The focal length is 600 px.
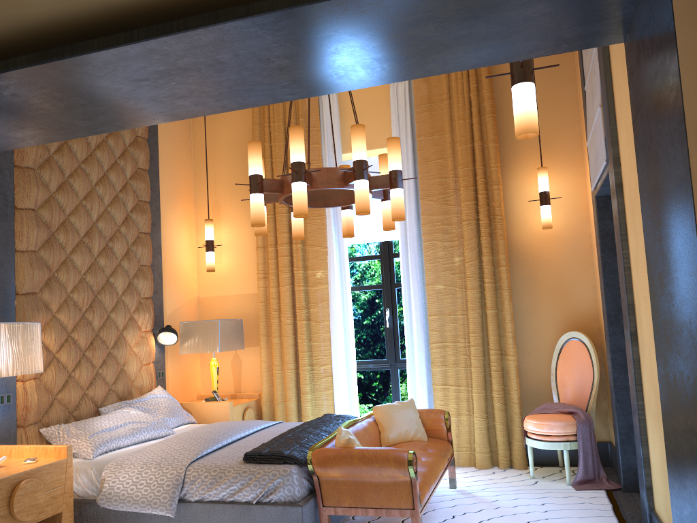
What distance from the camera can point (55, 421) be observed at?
4232 millimetres

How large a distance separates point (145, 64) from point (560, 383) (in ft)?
14.3

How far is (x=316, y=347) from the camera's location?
579 centimetres

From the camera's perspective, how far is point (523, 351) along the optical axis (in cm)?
537

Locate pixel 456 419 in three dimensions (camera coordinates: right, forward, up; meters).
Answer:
(0.96, 5.36, -1.29)

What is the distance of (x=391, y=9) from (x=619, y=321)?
3565mm

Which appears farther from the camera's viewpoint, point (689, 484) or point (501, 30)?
point (501, 30)

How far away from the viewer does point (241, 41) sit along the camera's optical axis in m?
1.69

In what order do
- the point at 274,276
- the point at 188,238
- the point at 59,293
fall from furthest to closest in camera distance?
the point at 188,238 → the point at 274,276 → the point at 59,293

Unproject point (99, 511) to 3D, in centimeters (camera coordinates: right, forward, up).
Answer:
(-151, 366, -144)

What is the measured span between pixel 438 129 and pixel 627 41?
3.85 metres

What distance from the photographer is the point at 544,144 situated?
214 inches

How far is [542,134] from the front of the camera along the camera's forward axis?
214 inches

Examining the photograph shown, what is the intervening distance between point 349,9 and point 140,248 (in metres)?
4.22

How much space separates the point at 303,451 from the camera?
3600mm

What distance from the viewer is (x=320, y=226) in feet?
19.2

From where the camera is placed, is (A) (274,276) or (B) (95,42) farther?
(A) (274,276)

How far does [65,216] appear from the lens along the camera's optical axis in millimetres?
4518

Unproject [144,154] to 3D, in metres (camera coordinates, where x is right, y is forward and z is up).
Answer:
(-1.85, 5.47, 1.08)

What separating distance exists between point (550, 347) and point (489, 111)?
7.11ft

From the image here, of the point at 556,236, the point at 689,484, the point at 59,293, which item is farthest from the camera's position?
the point at 556,236

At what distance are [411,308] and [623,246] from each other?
2418mm

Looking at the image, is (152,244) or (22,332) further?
(152,244)
